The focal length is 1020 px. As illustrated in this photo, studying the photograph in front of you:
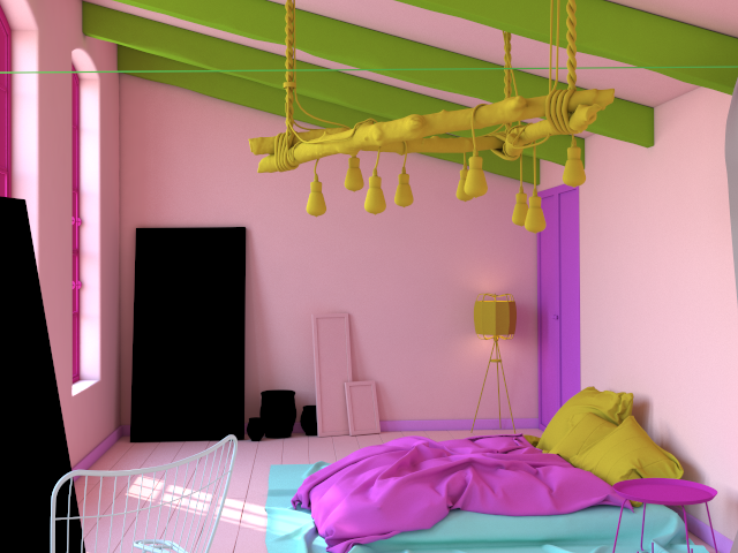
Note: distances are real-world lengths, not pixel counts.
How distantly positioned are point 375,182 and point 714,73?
2058 mm

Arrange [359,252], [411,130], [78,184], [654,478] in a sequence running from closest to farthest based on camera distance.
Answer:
[411,130] < [654,478] < [78,184] < [359,252]

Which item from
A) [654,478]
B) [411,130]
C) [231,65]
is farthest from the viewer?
[231,65]

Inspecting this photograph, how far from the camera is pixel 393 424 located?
36.2 ft

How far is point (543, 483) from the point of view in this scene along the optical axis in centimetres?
683

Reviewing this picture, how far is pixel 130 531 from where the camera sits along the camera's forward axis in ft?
22.8

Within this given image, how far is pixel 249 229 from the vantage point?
1093cm

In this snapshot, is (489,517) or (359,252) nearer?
(489,517)

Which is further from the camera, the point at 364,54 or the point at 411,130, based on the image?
the point at 364,54

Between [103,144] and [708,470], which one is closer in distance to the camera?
[708,470]

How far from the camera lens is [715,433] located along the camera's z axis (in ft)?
21.0

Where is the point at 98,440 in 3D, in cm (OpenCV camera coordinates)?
(-255, 155, 969)

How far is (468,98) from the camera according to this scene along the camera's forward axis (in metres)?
8.83

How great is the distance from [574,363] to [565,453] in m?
2.43

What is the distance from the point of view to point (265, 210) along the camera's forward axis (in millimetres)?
10938

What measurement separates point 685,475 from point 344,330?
15.6 feet

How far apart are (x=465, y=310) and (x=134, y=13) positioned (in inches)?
183

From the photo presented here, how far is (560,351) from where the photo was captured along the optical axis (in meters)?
10.2

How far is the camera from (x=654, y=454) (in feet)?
22.3

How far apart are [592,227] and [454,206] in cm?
229

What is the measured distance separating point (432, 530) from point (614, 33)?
3201mm

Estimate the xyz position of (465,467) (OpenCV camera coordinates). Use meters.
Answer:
(0.64, 1.27, 6.83)

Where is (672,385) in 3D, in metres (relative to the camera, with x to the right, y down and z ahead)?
(2.12, 0.76, 7.14)
